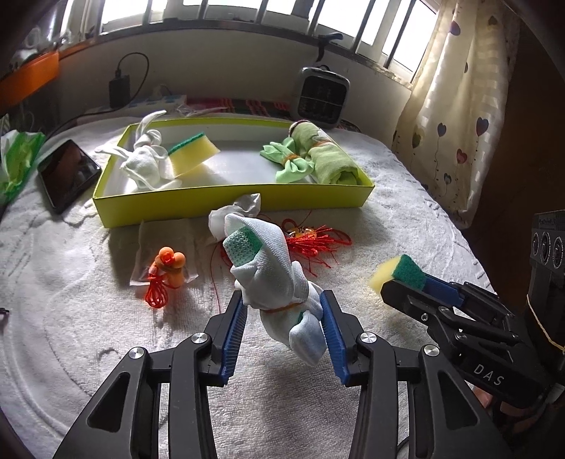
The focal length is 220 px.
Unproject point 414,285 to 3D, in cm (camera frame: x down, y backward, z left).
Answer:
(3.3, -13.6, -9.7)

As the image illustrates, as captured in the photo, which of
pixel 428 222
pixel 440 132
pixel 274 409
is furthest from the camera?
pixel 440 132

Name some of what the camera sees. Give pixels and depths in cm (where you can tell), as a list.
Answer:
- sponge (192, 152): 18.4 cm
- phone (67, 175)
- small heater (323, 97): 37.7 cm
- yellow-green box (228, 199): 17.0 cm

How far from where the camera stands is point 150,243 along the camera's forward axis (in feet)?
0.482

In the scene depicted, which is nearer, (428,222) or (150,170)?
(150,170)

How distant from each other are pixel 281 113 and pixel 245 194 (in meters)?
0.384

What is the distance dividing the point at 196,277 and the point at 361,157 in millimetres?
329

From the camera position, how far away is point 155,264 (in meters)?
0.120

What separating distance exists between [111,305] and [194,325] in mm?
64

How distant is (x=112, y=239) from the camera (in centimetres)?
14.5

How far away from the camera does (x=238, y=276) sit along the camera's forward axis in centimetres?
9.6

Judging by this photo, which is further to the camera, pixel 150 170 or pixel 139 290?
pixel 150 170

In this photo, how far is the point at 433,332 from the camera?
97 mm

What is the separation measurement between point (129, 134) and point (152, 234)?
0.159 m

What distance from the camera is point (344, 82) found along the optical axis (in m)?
0.352

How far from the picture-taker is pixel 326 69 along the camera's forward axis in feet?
1.238

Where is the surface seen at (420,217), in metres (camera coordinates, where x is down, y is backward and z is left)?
(-0.035, -0.286, -0.213)

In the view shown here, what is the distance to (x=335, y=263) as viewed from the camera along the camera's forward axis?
0.186 meters
